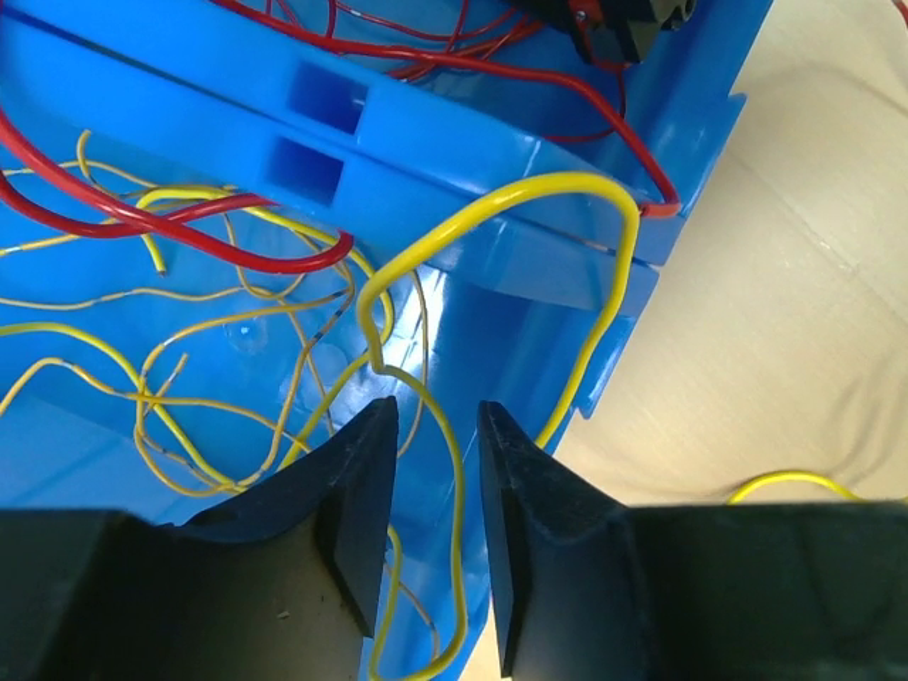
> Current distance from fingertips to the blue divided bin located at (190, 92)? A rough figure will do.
approx. 4 in
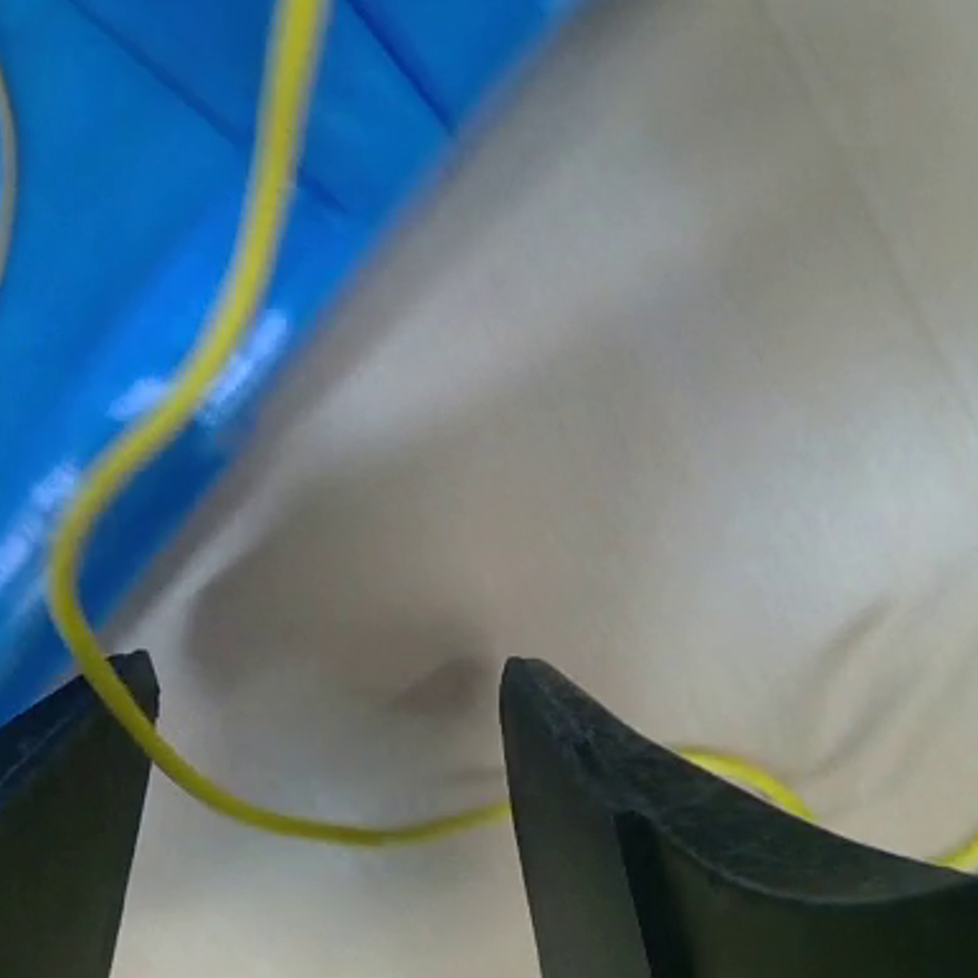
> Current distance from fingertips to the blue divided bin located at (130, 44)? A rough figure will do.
approx. 4 in
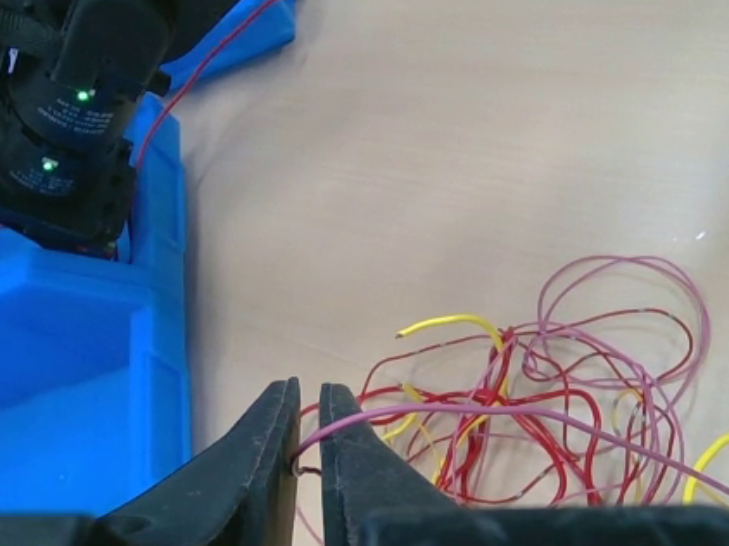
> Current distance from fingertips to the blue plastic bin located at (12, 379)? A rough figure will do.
approx. 14 in
